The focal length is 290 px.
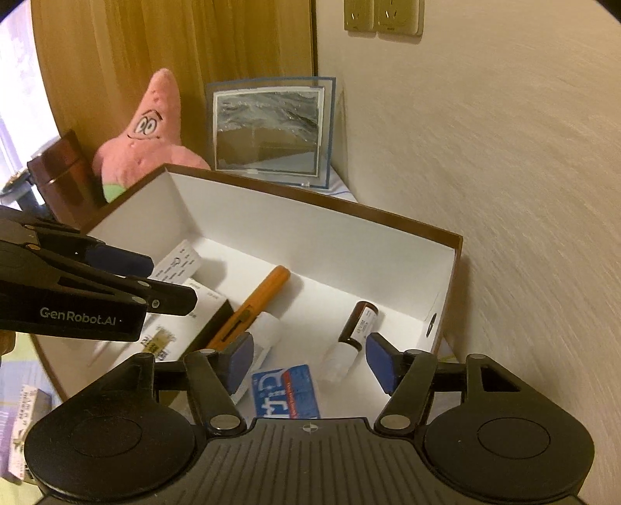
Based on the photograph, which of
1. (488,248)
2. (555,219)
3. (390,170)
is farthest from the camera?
(390,170)

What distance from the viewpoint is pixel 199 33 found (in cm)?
32.9

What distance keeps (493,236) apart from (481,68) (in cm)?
12.3

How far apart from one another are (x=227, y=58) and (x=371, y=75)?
0.26 metres

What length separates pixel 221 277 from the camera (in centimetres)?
33.5

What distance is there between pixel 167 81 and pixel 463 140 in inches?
16.28

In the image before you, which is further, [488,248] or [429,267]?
[429,267]

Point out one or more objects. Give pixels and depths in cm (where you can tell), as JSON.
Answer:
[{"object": "orange utility knife", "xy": [252, 306], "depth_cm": 26.8}, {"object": "white cap", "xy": [341, 360], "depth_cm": 24.0}, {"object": "blue packet", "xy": [285, 392], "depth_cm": 20.9}, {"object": "pink star plush", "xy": [151, 131], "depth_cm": 36.3}, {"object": "wall", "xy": [523, 194], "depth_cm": 14.3}, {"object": "dark brown container", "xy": [62, 175]}]

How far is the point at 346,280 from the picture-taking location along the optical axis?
29.2 centimetres

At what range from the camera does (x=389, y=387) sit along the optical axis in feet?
0.32

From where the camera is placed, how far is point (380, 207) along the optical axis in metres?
0.37

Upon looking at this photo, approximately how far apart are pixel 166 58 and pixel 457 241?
495 mm

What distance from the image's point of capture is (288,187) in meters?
0.24

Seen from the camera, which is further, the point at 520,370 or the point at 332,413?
the point at 332,413

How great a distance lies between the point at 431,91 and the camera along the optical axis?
198 millimetres

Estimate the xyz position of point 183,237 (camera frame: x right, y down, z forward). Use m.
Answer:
(-0.176, -0.046, 0.380)

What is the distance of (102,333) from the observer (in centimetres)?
9.2

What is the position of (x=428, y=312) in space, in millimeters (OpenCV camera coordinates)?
(114, 41, 262)
